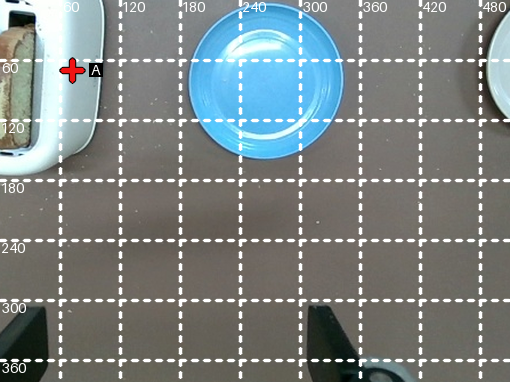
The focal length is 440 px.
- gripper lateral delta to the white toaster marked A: Left by 125mm
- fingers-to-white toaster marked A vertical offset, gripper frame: Up by 116mm
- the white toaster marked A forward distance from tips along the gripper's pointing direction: 288mm
